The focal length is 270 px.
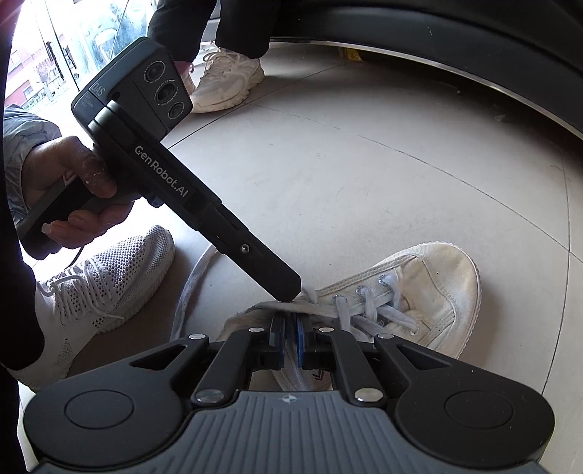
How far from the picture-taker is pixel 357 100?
0.441 meters

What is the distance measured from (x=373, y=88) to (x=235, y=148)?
327 millimetres

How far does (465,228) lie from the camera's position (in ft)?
0.796

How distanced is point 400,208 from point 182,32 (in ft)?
1.809

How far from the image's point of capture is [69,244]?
0.477 feet

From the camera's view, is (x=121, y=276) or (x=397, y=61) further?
(x=397, y=61)

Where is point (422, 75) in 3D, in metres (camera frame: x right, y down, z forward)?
(0.318, -0.446, 0.521)

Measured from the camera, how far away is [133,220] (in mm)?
308

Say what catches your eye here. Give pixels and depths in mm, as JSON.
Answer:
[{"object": "shoe", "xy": [419, 292], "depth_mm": 165}, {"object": "pale tiled floor", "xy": [364, 164], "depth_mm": 319}]

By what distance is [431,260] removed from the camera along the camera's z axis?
0.168 meters

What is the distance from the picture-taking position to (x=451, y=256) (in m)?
0.166

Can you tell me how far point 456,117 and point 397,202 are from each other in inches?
10.96

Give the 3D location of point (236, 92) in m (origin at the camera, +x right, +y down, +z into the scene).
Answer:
(-0.124, -0.341, 0.495)

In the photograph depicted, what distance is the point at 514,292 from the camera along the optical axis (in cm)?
19.2

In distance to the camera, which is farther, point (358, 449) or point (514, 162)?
point (514, 162)

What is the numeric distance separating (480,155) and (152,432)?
1.438 feet

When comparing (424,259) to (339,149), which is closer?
(424,259)

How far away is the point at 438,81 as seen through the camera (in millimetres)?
491
